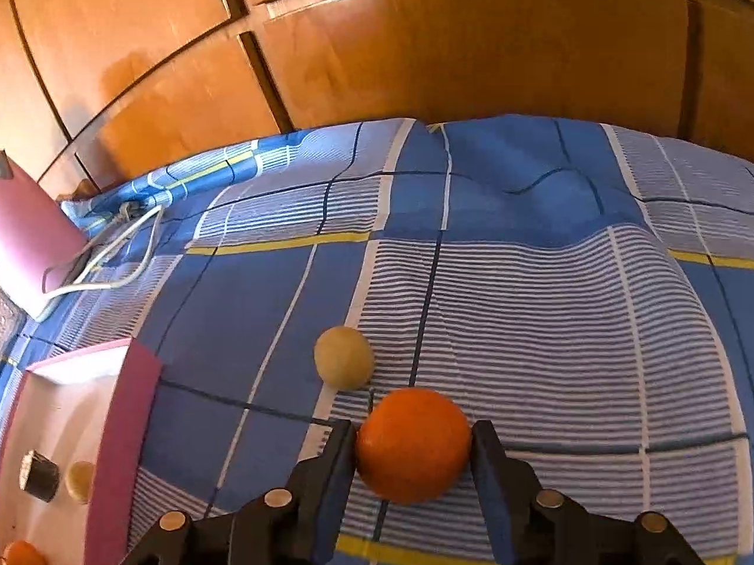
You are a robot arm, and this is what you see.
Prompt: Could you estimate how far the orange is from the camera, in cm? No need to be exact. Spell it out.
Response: Ten centimetres

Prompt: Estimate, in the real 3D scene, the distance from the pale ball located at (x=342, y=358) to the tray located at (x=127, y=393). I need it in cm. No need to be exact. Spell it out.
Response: Thirteen centimetres

